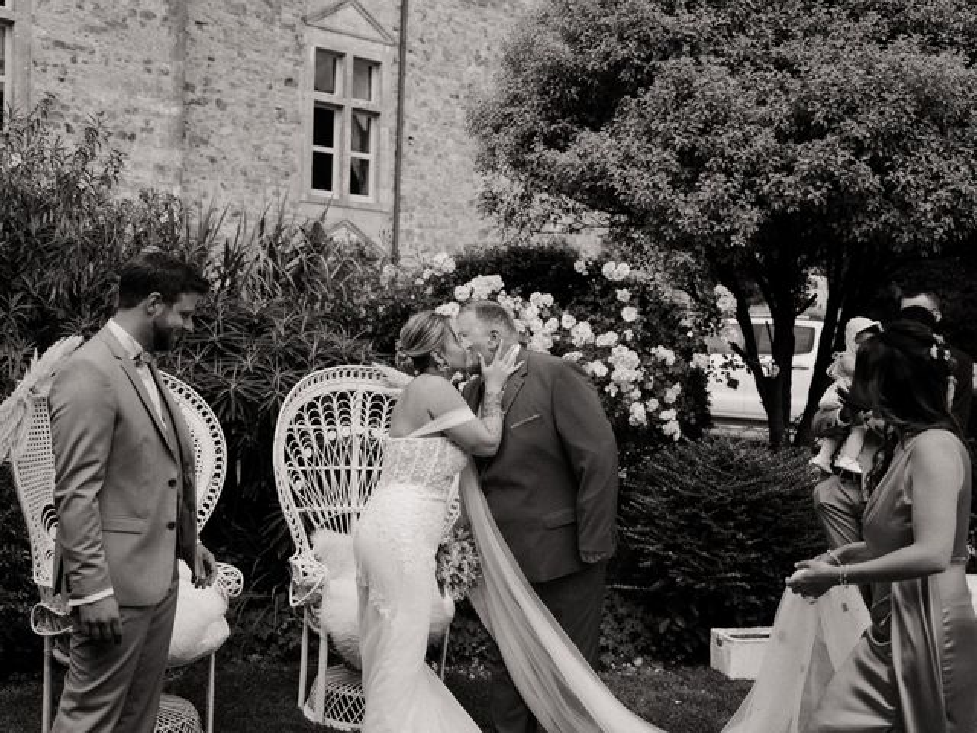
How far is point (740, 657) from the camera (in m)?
6.12
